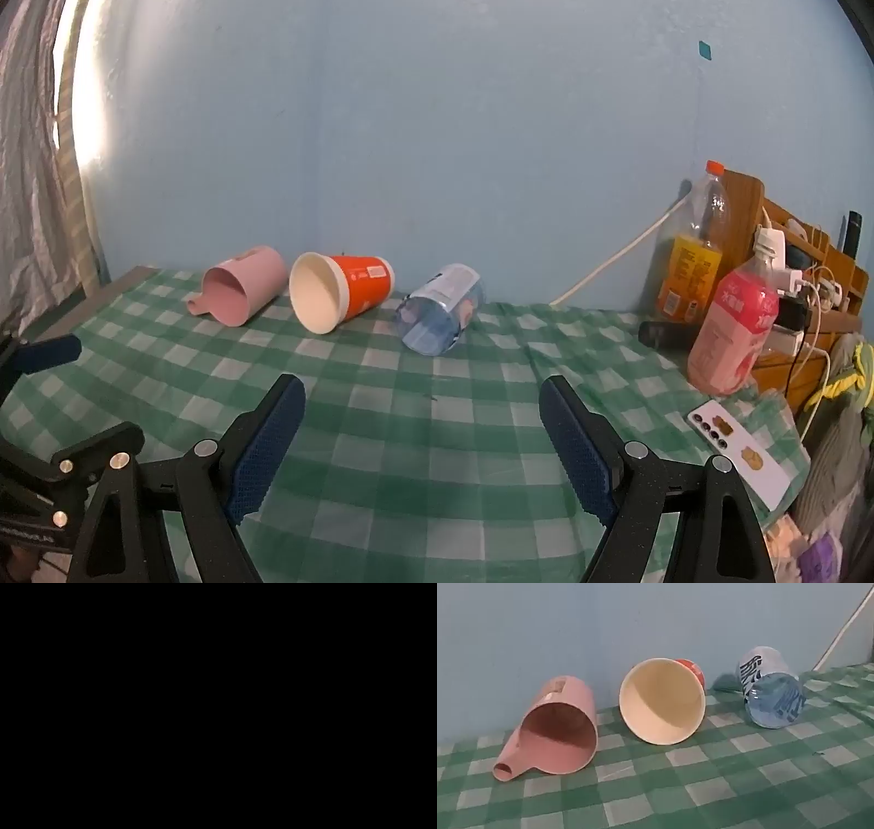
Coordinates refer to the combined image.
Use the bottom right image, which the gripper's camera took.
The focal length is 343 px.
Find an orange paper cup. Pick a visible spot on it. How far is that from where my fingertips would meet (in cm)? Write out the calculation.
Where the fingertips would meet: at (669, 824), depth ~ 13.1 cm
Orange paper cup: at (663, 708), depth ~ 38.8 cm
Forward = object depth - fingertip depth = 38.8 - 13.1 = 25.7 cm
Right of the fingertips ~ -0.7 cm
Down from the fingertips ~ -6.4 cm
Total distance = sqrt(forward**2 + right**2 + down**2) = sqrt(25.7**2 + (-0.7)**2 + (-6.4)**2) = 26.5 cm
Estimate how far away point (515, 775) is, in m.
0.315
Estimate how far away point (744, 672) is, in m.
0.400
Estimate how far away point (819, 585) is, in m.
0.486
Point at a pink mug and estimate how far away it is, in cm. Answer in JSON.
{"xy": [557, 736], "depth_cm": 36.1}
